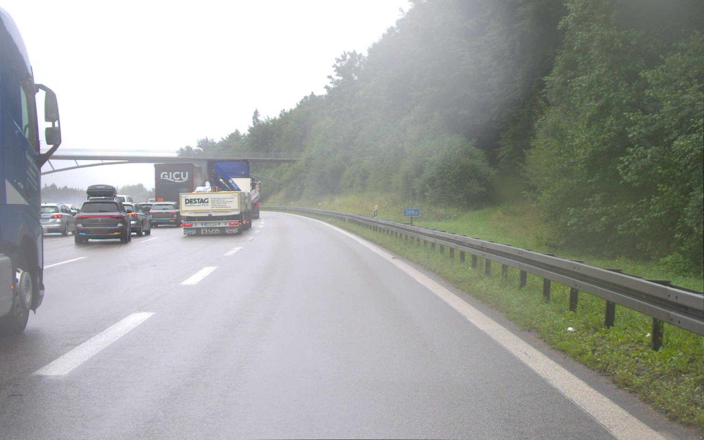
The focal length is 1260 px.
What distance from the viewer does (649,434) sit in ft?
27.0

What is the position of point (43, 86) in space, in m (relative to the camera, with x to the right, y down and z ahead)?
(-3.60, -1.51, 14.81)

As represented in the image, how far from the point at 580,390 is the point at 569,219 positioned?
31036 mm

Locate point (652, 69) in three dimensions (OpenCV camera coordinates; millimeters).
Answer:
(7399, -3555, 30692)

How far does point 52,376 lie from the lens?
10.8m

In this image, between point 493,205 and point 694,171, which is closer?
point 694,171

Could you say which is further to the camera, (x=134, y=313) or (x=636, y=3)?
(x=636, y=3)

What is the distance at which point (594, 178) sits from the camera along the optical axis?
110ft

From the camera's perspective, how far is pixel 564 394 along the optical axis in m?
9.84

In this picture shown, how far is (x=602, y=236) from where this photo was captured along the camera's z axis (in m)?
39.8

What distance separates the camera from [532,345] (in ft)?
43.6

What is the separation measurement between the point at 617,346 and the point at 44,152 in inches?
276

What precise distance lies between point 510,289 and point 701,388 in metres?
9.97

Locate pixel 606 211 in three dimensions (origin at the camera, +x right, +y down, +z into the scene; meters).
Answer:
(6.92, -0.12, 33.86)

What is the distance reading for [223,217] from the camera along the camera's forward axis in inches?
2154

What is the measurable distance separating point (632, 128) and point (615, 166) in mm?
1745

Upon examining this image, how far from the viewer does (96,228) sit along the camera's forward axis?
44.0 m

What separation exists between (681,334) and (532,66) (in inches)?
2542

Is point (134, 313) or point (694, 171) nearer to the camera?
point (134, 313)

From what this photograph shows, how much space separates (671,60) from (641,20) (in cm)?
143

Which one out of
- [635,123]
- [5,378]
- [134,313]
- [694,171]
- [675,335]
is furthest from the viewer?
[635,123]

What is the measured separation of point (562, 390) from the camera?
10.1 m

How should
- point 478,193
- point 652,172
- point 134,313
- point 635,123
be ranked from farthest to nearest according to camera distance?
point 478,193, point 635,123, point 652,172, point 134,313
